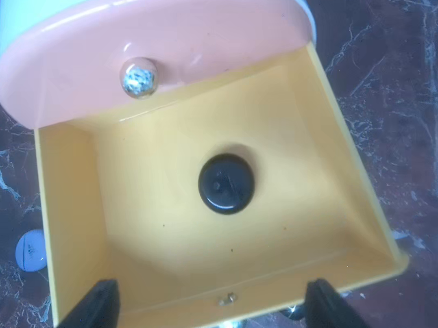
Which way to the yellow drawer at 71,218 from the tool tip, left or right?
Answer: Left
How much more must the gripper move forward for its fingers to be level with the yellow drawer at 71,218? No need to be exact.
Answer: 4 in
